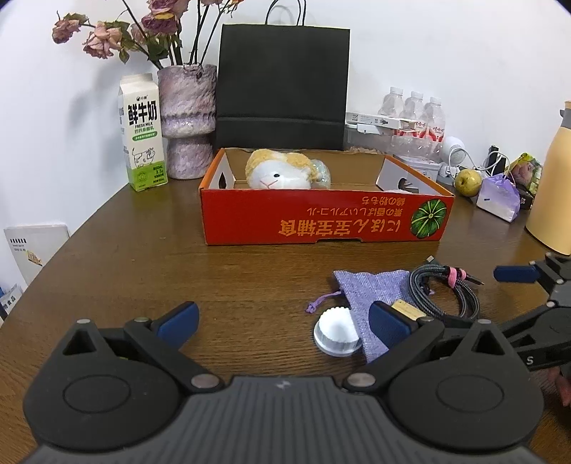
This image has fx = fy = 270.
How far should the jaws open to grab the white ridged cap, in centimeters?
about 3.2 cm
